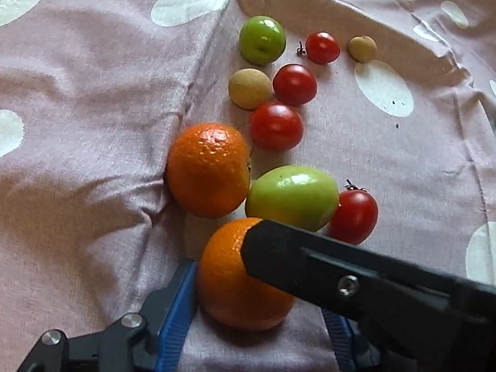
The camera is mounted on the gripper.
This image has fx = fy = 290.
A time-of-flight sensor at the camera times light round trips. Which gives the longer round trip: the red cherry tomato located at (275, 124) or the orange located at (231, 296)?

the red cherry tomato

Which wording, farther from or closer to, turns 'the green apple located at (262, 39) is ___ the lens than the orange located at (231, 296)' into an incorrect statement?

closer to

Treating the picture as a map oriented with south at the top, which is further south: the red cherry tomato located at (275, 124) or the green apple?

the green apple

